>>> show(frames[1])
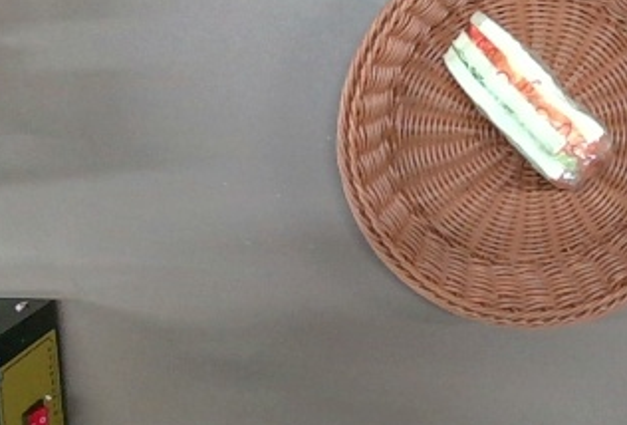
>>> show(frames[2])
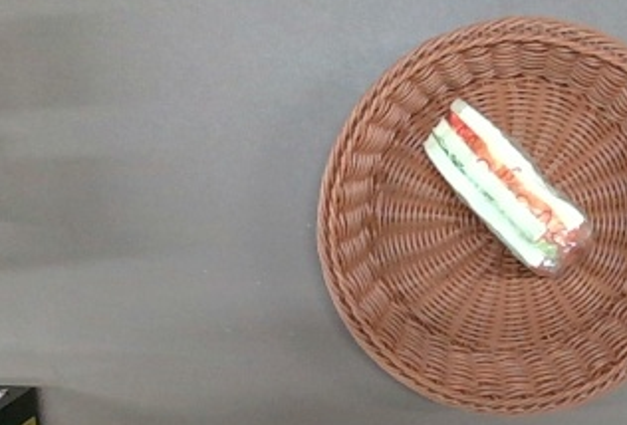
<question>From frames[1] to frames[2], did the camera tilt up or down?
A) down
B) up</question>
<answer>B</answer>
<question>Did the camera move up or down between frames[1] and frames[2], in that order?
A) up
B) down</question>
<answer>A</answer>
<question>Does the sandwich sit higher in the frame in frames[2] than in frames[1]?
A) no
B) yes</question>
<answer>A</answer>
